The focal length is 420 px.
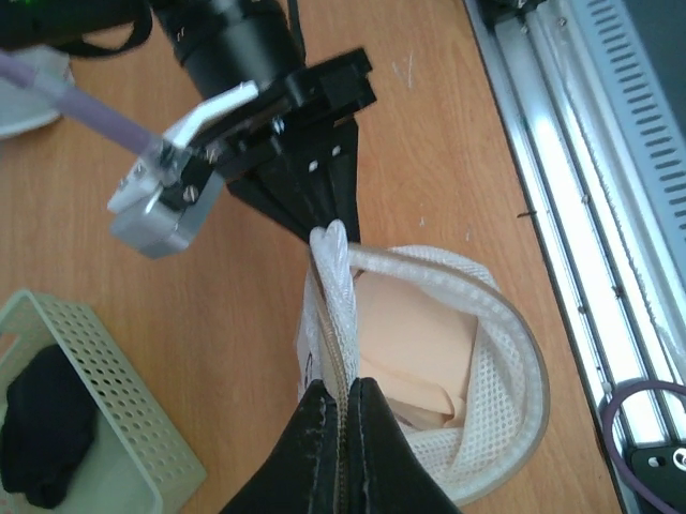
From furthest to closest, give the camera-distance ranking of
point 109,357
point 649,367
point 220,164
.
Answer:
point 109,357, point 649,367, point 220,164

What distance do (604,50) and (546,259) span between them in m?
0.207

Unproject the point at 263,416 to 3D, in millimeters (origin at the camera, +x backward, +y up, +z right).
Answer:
(-427, -166, -78)

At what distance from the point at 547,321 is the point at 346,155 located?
0.245 m

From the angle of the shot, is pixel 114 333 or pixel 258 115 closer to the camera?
pixel 258 115

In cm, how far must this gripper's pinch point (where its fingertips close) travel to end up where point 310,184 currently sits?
14.0

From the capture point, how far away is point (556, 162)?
0.387m

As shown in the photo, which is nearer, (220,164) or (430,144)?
(220,164)

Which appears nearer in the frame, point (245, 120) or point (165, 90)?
point (245, 120)

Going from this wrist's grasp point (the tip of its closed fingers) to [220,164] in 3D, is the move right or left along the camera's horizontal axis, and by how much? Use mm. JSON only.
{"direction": "left", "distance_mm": 63}

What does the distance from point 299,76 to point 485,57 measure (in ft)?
1.090

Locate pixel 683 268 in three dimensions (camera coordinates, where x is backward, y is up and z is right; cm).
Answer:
(-33.4, -1.2, 27.6)

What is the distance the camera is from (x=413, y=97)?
44.7 centimetres

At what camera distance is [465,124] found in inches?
16.66

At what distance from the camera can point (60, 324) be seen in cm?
44.7

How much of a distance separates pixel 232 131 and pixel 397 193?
25.5cm

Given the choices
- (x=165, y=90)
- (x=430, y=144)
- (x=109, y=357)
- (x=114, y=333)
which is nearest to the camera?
(x=430, y=144)

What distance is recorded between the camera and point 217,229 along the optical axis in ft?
1.608

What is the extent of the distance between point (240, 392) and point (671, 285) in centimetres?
40.4

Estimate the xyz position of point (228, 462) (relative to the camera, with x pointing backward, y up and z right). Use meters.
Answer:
(-0.428, -0.214, -0.114)

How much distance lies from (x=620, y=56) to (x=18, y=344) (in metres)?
0.706

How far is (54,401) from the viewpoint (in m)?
0.442

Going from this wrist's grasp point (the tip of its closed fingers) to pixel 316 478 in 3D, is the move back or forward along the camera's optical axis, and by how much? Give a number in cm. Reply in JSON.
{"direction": "back", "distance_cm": 3.8}

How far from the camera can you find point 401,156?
0.438 metres

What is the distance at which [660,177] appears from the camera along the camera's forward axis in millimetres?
354

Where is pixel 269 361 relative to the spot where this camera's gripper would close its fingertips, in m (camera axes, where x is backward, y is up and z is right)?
(-0.341, -0.078, -0.074)

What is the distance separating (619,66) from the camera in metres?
0.384
